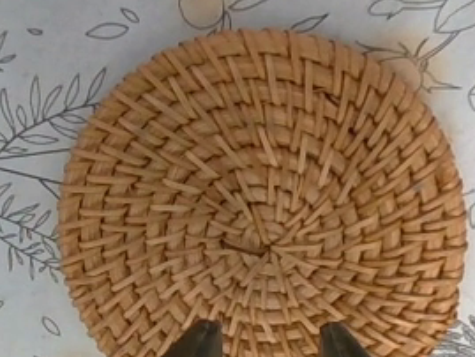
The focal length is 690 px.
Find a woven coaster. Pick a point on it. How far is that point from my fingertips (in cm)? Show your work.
Where the fingertips would meet: at (265, 337), depth ≈ 14.9 cm
Woven coaster: at (262, 184), depth ≈ 15.9 cm
Ahead = object depth - fingertip depth = 15.9 - 14.9 = 1.0 cm
Right of the fingertips ≈ -0.1 cm
Down from the fingertips ≈ -3.4 cm
Total distance = √(ahead² + right² + down²) = √(1.0² + (-0.1)² + (-3.4)²) = 3.5 cm
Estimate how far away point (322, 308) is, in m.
0.169
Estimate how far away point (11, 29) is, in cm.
15.3
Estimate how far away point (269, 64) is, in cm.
14.9
